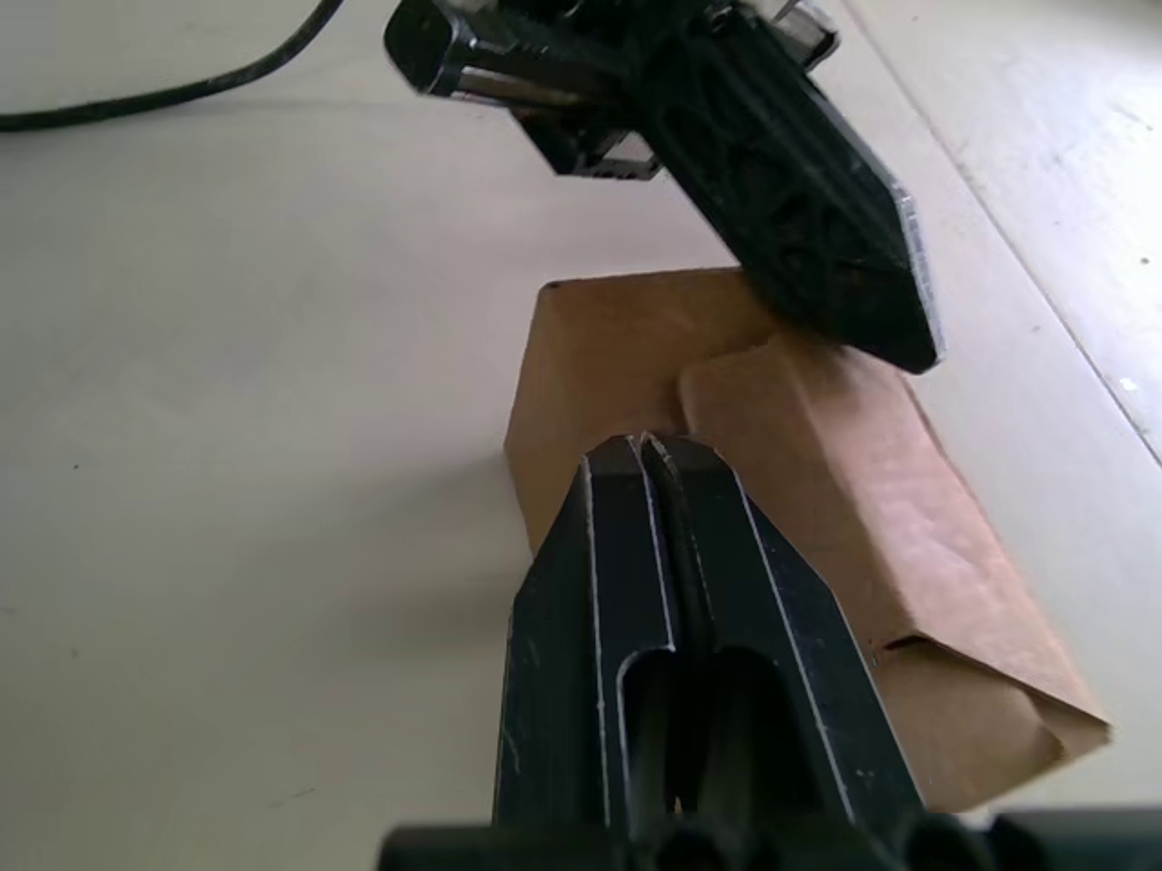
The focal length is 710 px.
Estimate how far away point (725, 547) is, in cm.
6.9
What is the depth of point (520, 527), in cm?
16.0
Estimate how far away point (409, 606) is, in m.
0.146
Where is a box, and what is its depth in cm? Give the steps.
Position in the image: (828, 443)
Edge pixels: (528, 339), (1098, 708)
Apparent size = sqrt((1098 - 528)^2 + (708 - 339)^2) = 679 px
Real size: about 11.1 cm
Distance from the camera = focal length * real size / apparent size = 710 * 11.1 / 679 = 11.6 cm
